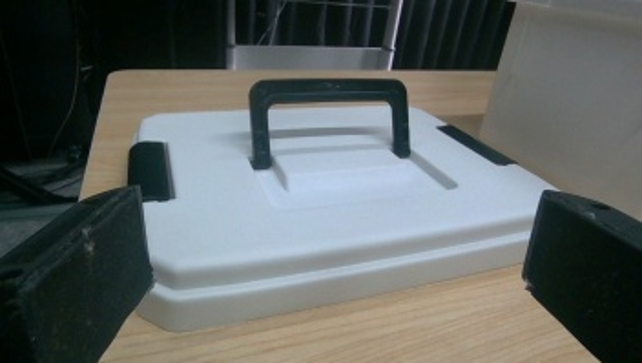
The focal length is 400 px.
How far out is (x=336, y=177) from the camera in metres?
0.230

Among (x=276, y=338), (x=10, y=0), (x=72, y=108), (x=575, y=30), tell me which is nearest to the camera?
(x=276, y=338)

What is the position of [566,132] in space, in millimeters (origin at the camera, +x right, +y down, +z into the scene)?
(174, -35, 291)

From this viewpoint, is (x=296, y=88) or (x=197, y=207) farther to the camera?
(x=296, y=88)

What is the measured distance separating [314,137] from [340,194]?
66 mm

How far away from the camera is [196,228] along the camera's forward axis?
170mm

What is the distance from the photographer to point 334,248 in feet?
0.561

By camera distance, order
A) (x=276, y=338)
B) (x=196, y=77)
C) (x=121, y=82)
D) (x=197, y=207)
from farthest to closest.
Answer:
(x=196, y=77)
(x=121, y=82)
(x=197, y=207)
(x=276, y=338)

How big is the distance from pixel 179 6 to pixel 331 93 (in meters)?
1.450

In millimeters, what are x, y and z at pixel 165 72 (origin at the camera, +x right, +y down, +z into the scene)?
(-197, -138, 492)

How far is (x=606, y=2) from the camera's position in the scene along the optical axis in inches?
10.11

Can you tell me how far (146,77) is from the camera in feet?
1.516

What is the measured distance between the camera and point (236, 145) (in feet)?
0.822

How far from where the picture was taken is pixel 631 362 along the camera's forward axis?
0.236 feet

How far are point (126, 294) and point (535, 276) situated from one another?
0.300 feet

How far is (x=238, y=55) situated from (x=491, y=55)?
128.2 centimetres

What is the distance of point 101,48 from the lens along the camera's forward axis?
4.637ft

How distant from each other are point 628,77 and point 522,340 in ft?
0.596

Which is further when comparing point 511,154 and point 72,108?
point 72,108

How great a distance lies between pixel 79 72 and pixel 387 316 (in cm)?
161.0

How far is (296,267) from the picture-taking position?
16.6cm

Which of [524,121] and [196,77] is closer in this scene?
[524,121]

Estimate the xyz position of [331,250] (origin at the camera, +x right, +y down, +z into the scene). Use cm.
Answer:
(0.4, 3.0, 17.0)
